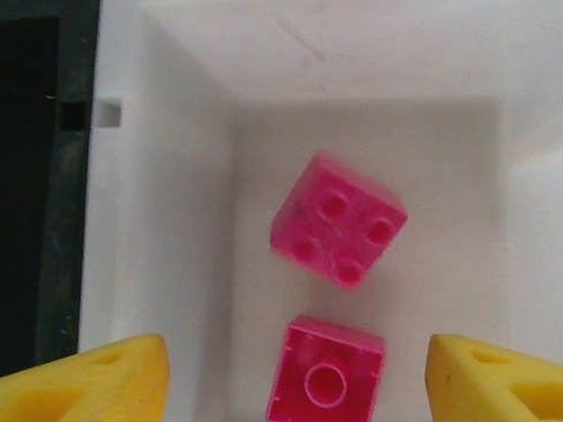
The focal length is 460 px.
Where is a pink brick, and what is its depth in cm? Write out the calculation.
Pixel: (326, 383)
Edge pixels: (276, 370), (376, 395)
Size in pixels = √((376 - 276)² + (395 - 370)²) = 103 px
Physical size ≈ 3.1 cm
Depth = focal length · physical size / size in pixels = 460 · 3.1 / 103 = 13.8 cm
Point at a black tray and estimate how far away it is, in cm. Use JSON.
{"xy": [8, 51], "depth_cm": 12.8}
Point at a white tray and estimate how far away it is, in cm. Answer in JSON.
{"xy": [486, 76], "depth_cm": 13.9}
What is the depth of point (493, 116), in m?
0.162
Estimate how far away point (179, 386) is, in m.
0.128
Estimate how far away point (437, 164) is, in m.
0.165
